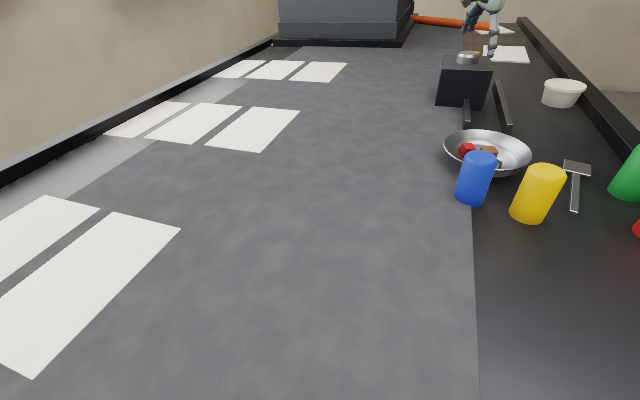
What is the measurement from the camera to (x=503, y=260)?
48.0cm

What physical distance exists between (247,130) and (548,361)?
0.829 m

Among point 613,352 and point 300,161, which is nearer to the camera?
point 613,352

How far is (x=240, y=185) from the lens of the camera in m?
0.672

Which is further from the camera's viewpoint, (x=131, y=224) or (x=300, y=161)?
(x=300, y=161)

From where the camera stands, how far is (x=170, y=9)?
2.203 meters

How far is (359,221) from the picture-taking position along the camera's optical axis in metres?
0.560

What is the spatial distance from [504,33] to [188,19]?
2.269 meters

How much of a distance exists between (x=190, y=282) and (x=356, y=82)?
98.2 cm

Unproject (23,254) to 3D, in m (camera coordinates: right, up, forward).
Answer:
(-0.541, -0.099, 0.540)

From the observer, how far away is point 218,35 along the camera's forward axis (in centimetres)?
272.2

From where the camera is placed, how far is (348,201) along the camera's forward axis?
607 mm

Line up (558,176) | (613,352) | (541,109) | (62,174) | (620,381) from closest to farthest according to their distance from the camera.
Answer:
(620,381) < (613,352) < (558,176) < (62,174) < (541,109)

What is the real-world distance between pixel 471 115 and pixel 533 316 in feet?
2.184

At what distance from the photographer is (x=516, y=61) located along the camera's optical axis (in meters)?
1.261

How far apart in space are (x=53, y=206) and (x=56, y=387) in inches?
17.40

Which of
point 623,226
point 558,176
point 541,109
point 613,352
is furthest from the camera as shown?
point 541,109

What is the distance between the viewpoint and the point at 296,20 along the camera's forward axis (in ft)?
5.481

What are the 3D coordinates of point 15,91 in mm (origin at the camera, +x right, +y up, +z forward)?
(-1504, 536, 1462)

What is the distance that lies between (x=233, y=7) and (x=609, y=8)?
11.501ft

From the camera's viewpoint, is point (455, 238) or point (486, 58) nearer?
point (455, 238)

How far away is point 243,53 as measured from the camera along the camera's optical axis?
154.6 cm

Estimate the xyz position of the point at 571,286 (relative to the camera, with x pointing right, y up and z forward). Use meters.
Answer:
(0.371, -0.128, 0.437)
